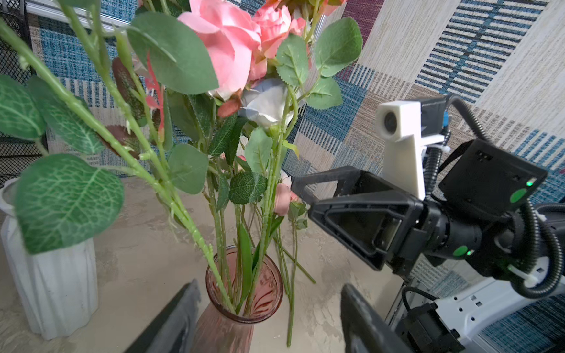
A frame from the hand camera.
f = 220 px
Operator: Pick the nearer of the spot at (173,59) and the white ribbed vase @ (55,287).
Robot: The spot at (173,59).
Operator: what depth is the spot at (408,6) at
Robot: 25.9in.
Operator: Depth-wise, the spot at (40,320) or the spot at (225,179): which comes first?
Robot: The spot at (225,179).
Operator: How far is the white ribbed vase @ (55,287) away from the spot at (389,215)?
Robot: 15.9in.
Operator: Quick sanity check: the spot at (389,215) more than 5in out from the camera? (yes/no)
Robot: Yes.
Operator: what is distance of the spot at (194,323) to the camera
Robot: 3.3in.
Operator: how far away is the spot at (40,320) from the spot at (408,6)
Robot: 40.8in.
